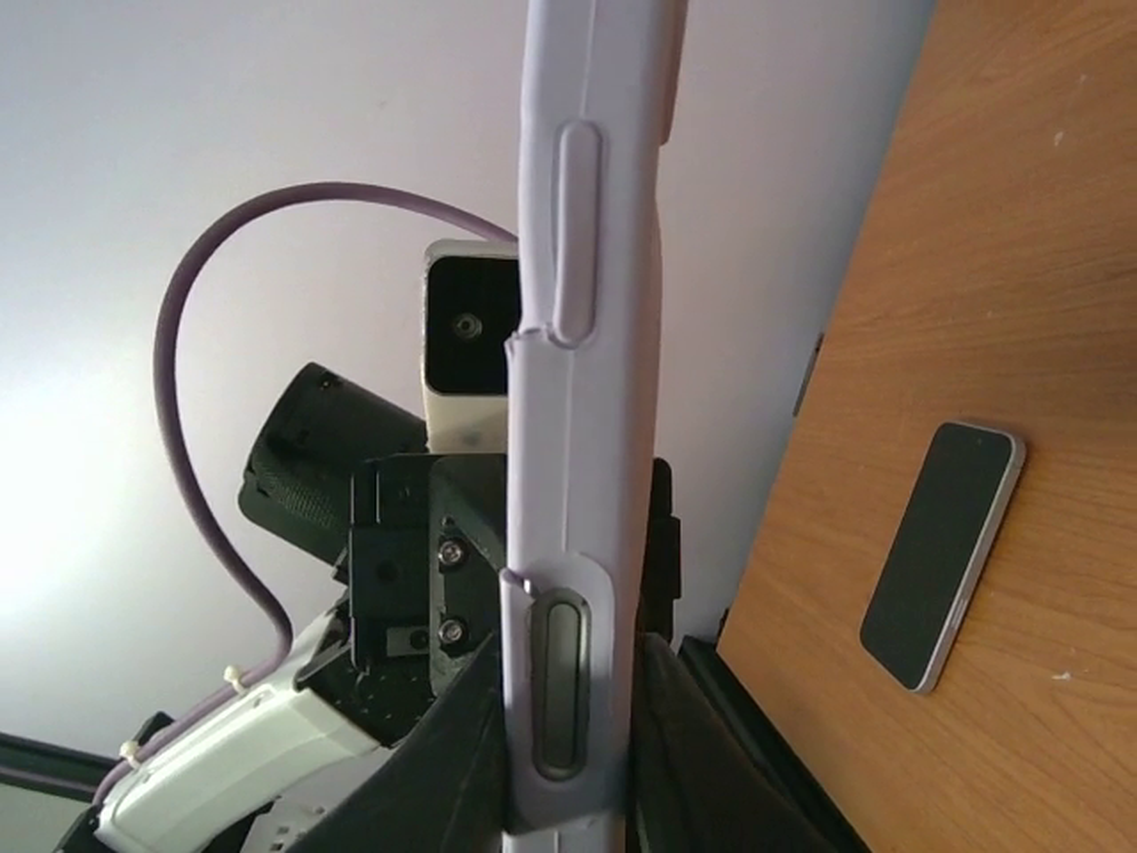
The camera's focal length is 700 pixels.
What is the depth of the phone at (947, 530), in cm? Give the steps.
Actual size ~ 14.6 cm
Opposite edges: (892, 675), (986, 428)
Apparent size = sqrt((986 - 892)**2 + (675 - 428)**2) = 264 px
Distance = focal length * actual size / apparent size = 700 * 14.6 / 264 = 38.7 cm
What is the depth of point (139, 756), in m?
0.378
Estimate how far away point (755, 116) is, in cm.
68.2
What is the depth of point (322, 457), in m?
0.270
